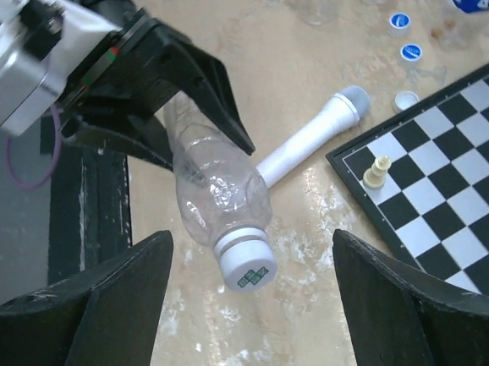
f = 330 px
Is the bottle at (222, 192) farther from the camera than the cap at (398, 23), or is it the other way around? the cap
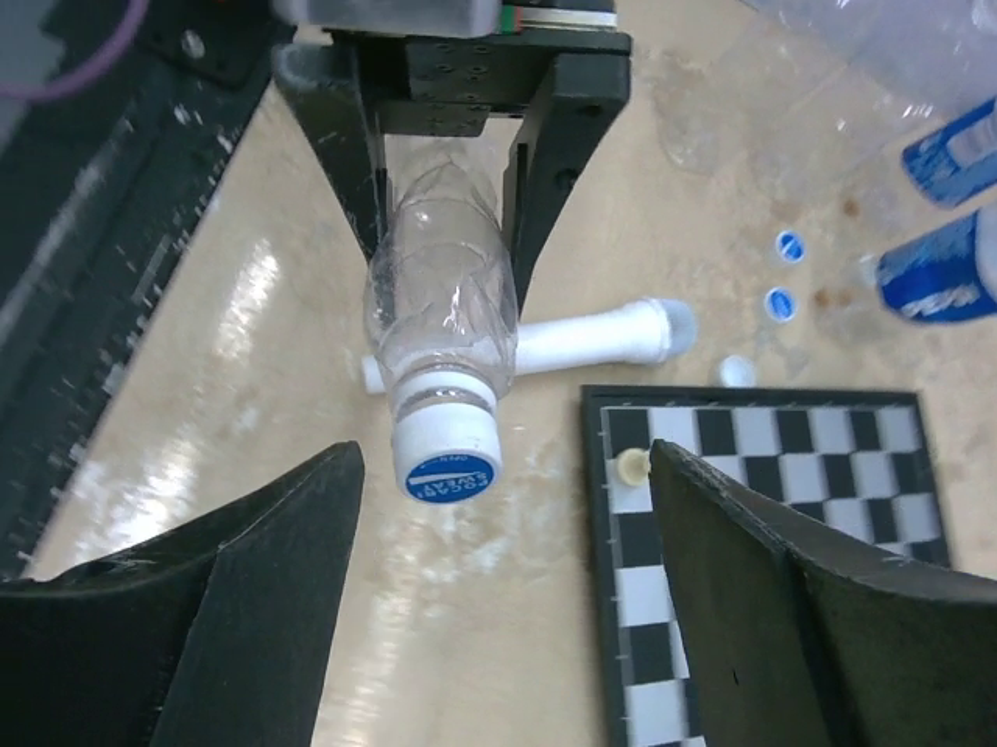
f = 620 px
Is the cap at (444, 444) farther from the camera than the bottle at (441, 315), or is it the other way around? the bottle
